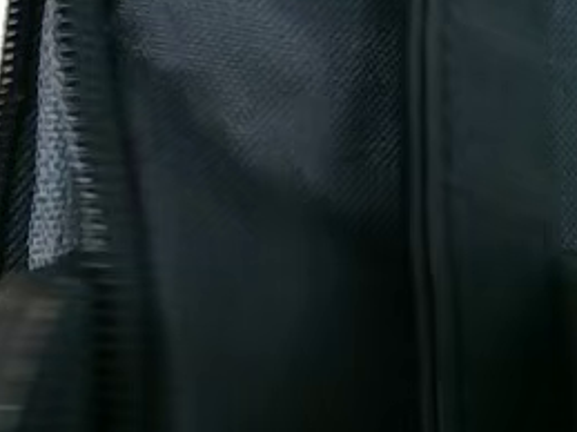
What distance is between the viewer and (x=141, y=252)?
0.276 feet

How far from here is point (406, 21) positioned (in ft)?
0.316

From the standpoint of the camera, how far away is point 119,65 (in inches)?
3.47

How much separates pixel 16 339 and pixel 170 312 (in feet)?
0.061

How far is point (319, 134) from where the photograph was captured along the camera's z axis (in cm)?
9.3

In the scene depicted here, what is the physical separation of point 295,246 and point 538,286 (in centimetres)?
2.5

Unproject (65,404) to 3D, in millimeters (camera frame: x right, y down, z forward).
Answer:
(-18, 15, 71)

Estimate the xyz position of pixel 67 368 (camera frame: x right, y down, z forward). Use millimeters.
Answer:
(-18, 13, 72)

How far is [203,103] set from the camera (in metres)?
0.092

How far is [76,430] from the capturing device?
7.2 centimetres

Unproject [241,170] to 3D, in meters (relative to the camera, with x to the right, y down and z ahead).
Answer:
(-0.005, -0.005, 0.091)

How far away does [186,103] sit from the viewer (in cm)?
9.1

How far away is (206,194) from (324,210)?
0.012 meters

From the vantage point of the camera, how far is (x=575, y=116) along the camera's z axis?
10.6 centimetres

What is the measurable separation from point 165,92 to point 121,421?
34 mm

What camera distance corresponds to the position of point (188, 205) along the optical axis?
88 mm
